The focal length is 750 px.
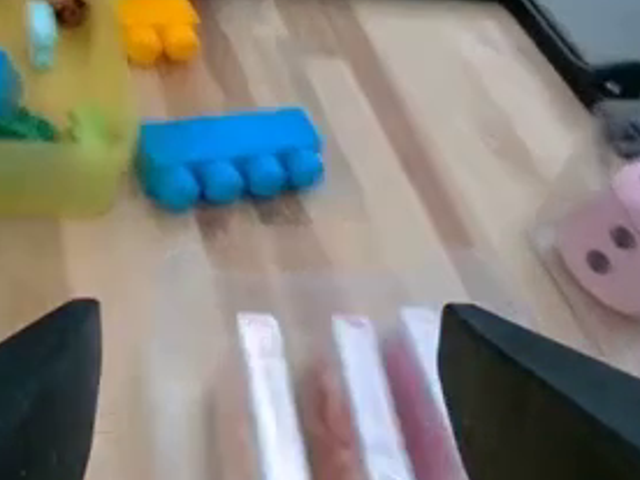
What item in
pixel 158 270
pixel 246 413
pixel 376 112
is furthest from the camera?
pixel 376 112

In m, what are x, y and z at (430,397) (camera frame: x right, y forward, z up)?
(0.051, 0.378, -0.075)

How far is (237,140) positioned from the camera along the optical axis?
508mm

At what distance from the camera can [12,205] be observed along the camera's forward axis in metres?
0.433

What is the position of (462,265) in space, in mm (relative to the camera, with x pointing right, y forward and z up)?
(96, 548, -17)

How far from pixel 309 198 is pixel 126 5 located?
212mm

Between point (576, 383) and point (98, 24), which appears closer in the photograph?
point (576, 383)

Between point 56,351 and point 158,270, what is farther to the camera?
point 158,270

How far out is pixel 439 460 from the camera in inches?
14.51

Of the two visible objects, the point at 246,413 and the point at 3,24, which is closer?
the point at 246,413

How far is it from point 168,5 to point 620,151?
35.1 cm

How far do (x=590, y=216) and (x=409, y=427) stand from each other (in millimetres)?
237

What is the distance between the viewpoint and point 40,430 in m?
0.075

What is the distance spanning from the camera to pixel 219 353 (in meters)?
0.434

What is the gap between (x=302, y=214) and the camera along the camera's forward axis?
0.528 m

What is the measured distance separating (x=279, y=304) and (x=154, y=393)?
0.102 m

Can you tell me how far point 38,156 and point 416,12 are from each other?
1.545 feet

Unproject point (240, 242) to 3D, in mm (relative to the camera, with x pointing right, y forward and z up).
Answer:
(-54, 493, -1)

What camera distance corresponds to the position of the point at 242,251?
0.488 m

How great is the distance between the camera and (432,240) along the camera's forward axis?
55.5cm

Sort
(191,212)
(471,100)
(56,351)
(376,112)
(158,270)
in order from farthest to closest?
(471,100) > (376,112) > (191,212) > (158,270) > (56,351)

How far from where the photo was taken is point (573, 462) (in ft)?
0.263

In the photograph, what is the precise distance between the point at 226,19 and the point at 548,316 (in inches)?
14.04
